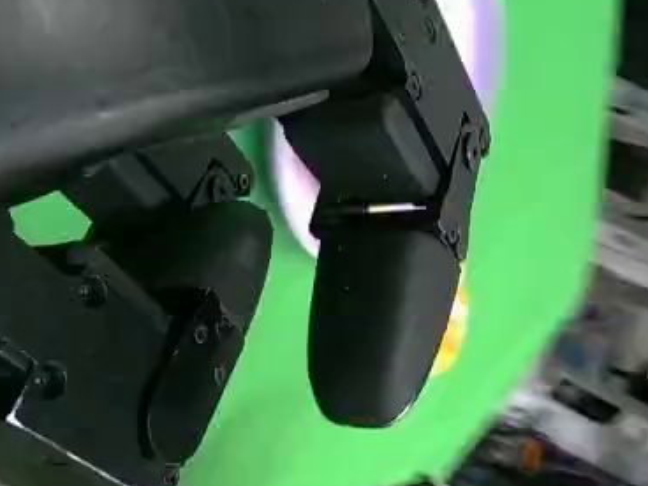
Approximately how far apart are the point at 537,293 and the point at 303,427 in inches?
14.24

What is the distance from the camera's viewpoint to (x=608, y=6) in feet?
1.976

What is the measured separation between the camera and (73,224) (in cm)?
29.6

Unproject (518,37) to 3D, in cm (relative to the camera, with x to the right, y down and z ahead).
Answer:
(14.4, -15.2, 50.6)

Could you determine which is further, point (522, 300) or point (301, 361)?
point (522, 300)

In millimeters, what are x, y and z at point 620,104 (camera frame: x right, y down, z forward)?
(480, -225, 1091)

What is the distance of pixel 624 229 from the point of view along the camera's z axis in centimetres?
140.0

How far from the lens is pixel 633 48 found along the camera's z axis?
1013 millimetres

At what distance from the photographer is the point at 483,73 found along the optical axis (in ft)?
1.464

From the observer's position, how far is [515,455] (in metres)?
2.825

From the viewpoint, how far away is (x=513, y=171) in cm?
58.4

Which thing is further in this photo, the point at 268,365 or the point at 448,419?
the point at 448,419

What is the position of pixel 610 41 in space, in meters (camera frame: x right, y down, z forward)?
(0.269, -0.191, 0.635)

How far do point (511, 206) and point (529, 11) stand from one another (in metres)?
0.174

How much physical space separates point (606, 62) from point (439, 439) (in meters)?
0.405

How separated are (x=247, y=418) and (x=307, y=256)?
10.8cm

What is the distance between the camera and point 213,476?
16.75 inches

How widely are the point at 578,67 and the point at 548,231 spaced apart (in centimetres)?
17.4

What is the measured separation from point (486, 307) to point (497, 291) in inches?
0.74

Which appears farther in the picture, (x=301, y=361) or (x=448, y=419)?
(x=448, y=419)

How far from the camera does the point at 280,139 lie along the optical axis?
35.0 cm
